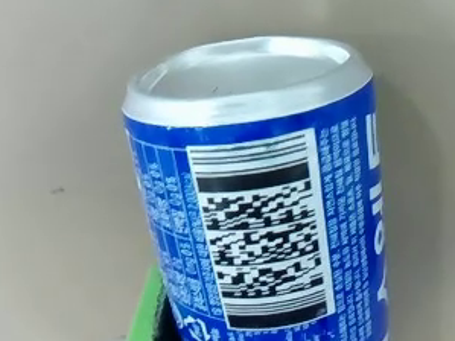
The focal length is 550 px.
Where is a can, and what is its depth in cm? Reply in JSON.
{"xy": [253, 130], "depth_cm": 9.1}
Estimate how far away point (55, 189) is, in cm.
14.9
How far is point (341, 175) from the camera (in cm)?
10.0
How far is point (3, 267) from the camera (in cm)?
15.7
